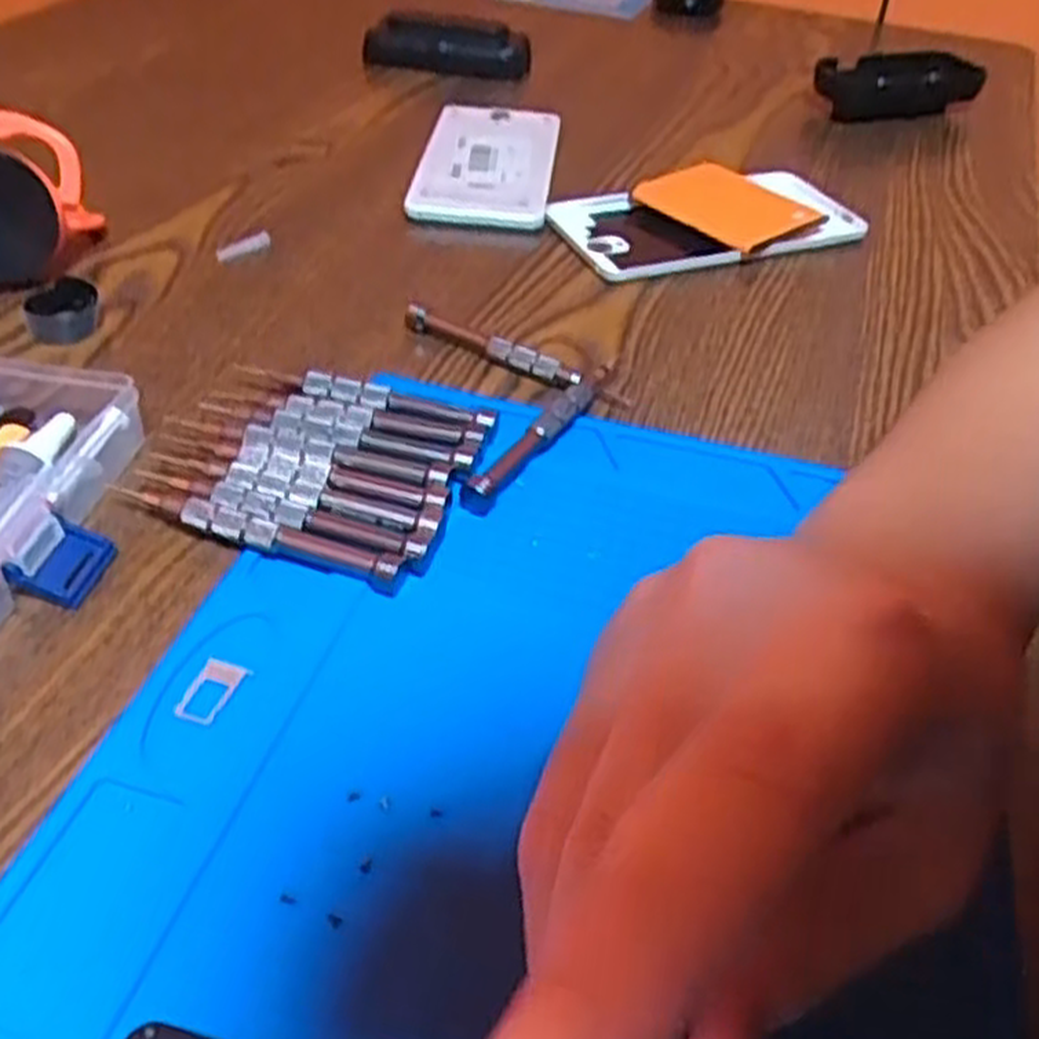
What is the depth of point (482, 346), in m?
0.41
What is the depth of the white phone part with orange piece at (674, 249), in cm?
50.5
